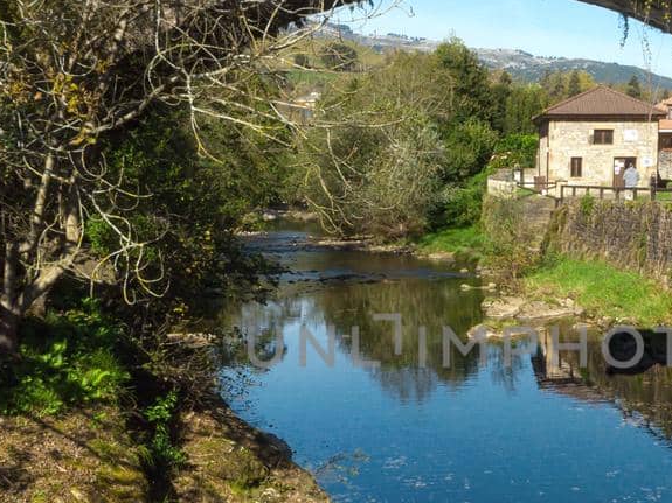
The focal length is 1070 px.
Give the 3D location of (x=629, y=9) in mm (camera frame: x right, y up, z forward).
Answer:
(3237, 2668, 11720)

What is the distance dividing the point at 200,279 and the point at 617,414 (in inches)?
280

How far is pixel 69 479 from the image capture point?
9390mm

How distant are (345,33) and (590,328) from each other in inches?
560

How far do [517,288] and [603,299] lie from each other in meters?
4.74

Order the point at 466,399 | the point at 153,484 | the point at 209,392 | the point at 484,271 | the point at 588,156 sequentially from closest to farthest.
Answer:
the point at 153,484, the point at 209,392, the point at 466,399, the point at 484,271, the point at 588,156

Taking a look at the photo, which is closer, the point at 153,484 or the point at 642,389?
the point at 153,484

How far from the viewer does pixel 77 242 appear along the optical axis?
1131 centimetres

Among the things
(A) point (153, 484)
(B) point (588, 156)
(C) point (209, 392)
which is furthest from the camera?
(B) point (588, 156)

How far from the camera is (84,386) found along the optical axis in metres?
10.6

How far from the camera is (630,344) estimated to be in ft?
70.5

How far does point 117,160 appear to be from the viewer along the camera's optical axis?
12166 millimetres

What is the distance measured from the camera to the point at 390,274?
34917 mm

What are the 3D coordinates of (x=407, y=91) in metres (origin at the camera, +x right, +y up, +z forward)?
(3.24, 6.95, 47.74)

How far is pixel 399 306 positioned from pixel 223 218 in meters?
14.8

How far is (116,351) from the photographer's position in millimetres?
11533

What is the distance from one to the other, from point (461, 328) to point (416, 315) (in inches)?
80.5

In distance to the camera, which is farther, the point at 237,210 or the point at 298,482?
the point at 237,210

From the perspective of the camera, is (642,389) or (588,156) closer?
(642,389)

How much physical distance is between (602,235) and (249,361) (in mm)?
14710

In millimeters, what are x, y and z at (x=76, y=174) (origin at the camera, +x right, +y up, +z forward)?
(-2183, 639, 9843)

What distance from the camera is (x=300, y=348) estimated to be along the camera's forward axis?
22163 millimetres

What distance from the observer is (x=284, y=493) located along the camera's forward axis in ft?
34.3
